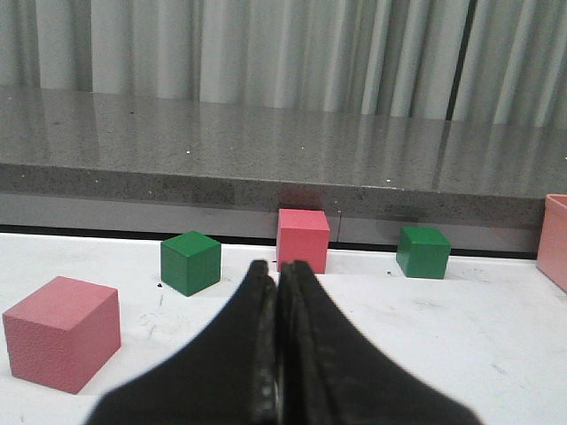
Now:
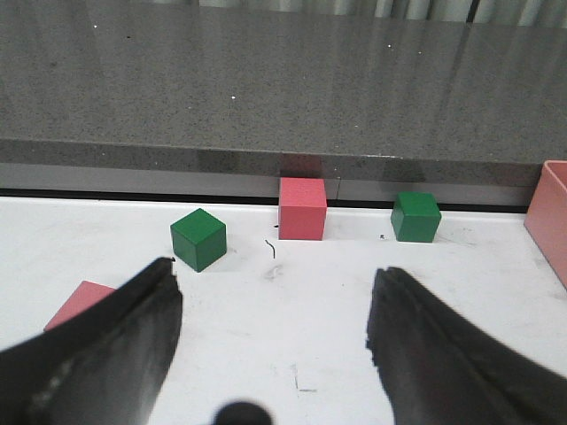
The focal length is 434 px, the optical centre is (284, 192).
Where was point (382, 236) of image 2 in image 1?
[389, 273]
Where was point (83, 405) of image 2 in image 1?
on the gripper
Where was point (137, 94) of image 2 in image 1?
[137, 142]
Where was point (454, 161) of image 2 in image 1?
[456, 194]
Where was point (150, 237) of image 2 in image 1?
[135, 267]
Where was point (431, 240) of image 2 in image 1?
[442, 277]
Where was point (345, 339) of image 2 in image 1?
hidden
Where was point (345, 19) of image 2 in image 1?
[334, 113]
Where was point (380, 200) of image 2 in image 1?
[383, 244]
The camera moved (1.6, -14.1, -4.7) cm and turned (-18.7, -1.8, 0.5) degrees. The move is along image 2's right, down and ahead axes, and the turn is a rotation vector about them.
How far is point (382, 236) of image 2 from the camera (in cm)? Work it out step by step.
In image 1: (389, 273)
Lens distortion: small
With the camera's turn undone = (389, 273) rotated by (18.7, 1.8, -0.5) degrees = (403, 129)
Shift in y = 129 − 236 = -107 px
Pixels from centre = 129 − 192 = -63 px
Depth = (focal length × move down − pixels from centre × move ahead) / shift = (434 × (-14.1) − (-63) × (-4.7)) / (-107) = (-6119.4 − 296.1) / (-107) = -6415.5 / (-107) = 60.0 cm
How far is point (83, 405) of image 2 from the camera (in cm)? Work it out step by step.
In image 1: it moves with the camera, so can't triangulate
Depth by eye ≈ 7.0 cm
